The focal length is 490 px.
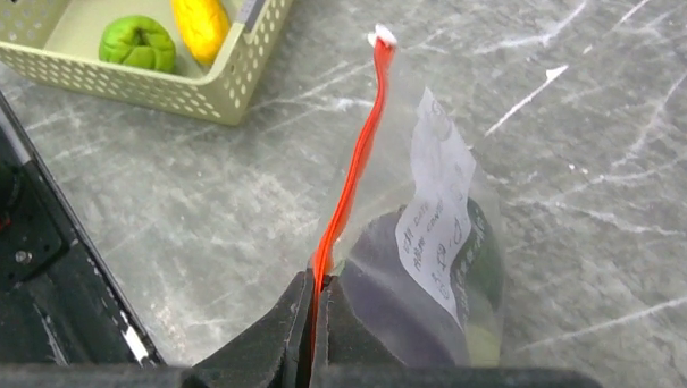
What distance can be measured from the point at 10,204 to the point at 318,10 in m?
0.355

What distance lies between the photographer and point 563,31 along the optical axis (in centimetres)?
46.0

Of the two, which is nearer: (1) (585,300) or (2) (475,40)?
(1) (585,300)

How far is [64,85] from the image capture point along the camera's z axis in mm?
512

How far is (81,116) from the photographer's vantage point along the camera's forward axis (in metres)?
0.511

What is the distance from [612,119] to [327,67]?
258mm

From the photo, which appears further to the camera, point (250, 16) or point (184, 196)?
point (184, 196)

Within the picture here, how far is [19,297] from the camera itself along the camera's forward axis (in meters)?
0.436

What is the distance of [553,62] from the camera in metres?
0.448

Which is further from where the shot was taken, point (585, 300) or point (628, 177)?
point (628, 177)

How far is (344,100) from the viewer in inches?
18.42

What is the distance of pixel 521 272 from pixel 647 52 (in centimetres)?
23.1

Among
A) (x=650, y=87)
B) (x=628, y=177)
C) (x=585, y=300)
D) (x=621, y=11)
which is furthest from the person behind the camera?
(x=621, y=11)

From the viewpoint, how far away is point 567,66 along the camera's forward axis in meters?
0.445

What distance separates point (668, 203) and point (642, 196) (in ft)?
0.062

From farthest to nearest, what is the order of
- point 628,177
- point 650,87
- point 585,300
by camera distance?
point 650,87
point 628,177
point 585,300

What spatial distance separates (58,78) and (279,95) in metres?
0.230

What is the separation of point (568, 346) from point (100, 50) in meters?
0.470

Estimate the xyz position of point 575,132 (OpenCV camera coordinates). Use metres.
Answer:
(0.195, -0.052, 0.420)

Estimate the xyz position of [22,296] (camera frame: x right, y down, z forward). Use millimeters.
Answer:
(-293, 93, 436)

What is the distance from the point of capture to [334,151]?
0.449 meters

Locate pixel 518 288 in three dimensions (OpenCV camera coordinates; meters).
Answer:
(0.135, 0.073, 0.378)

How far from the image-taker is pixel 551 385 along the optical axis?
0.032m
